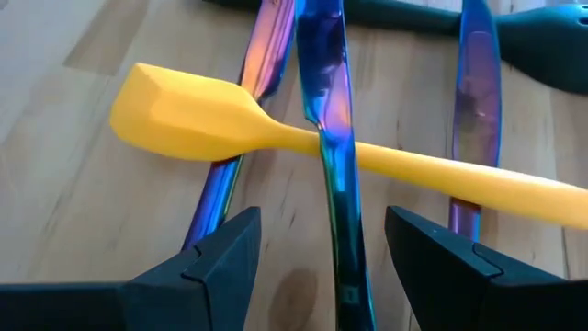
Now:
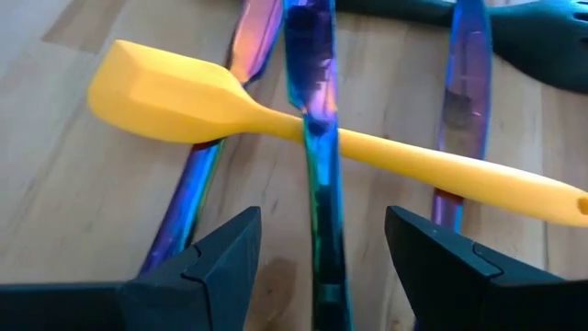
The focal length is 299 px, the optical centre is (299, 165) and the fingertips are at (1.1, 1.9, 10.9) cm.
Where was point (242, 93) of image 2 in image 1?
[257, 109]
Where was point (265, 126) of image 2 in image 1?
[281, 141]
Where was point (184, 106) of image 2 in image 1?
[203, 125]
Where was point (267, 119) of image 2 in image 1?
[284, 134]
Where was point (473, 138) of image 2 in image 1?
[485, 144]
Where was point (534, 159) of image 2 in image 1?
[547, 162]
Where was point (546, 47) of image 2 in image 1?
[554, 52]
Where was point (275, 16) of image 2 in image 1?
[286, 30]
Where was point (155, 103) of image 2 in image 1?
[175, 123]
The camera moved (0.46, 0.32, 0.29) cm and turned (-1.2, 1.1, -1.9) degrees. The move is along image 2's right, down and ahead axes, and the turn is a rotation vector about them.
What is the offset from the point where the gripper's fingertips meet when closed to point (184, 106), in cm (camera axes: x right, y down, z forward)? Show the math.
Same point in image 1: (203, 125)
Lens distortion: small
Without the rotation = (203, 125) rotated by (1.2, -1.1, 1.9) degrees = (198, 115)
Parallax in x = 198 - 184 = 14 px
Pixels from centre = 198 - 299 = -101 px
Depth = (focal length * move right - pixels from centre * move ahead) / parallax = (299 * 0.46 - (-101) * 0.29) / 14 = (137.54 - (-29.29)) / 14 = 166.83 / 14 = 11.9 cm
Right of the camera = (x - centre x) * depth / focal length = (184 - 299) * 11.9 / 299 = -4.6 cm
Down from the camera = (y - centre y) * depth / focal length = (106 - 165) * 11.9 / 299 = -2.3 cm
From the fingertips = (right, down, depth) - fingertips = (-4.6, -2.3, 11.9) - (1.1, 1.9, 10.9) = (-5.7, -4.2, 1.0) cm
Between the fingers? no
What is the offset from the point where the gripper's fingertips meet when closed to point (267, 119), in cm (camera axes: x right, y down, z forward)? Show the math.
Same point in image 1: (284, 134)
Lens distortion: small
Without the rotation = (284, 134) rotated by (1.2, -1.1, 1.9) degrees = (279, 127)
Parallax in x = 279 - 267 = 12 px
Pixels from centre = 279 - 299 = -20 px
Depth = (focal length * move right - pixels from centre * move ahead) / parallax = (299 * 0.46 - (-20) * 0.29) / 12 = (137.54 - (-5.8)) / 12 = 143.34 / 12 = 11.9 cm
Right of the camera = (x - centre x) * depth / focal length = (267 - 299) * 11.9 / 299 = -1.3 cm
Down from the camera = (y - centre y) * depth / focal length = (119 - 165) * 11.9 / 299 = -1.8 cm
From the fingertips = (right, down, depth) - fingertips = (-1.3, -1.8, 11.9) - (1.1, 1.9, 10.9) = (-2.4, -3.7, 1.0) cm
Between the fingers? no
